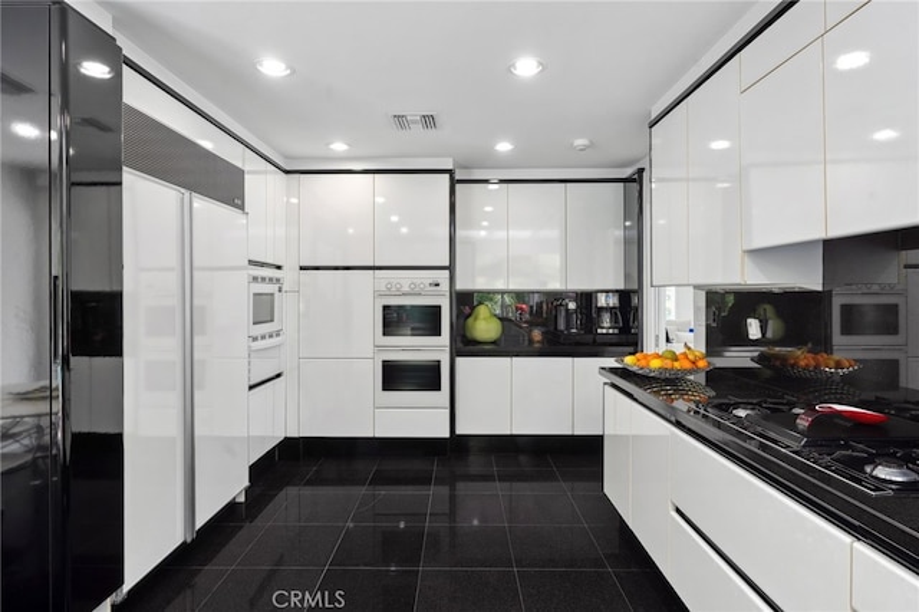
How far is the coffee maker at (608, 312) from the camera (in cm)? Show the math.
Edge pixels: (605, 291), (610, 333)
Physical span ≈ 38.7 cm
Apparent span = √((610 - 605)² + (333 - 291)²) = 42 px
Focal length ≈ 490 px
Depth = focal length · physical span / apparent span = 490 · 38.7 / 42 = 451.5 cm
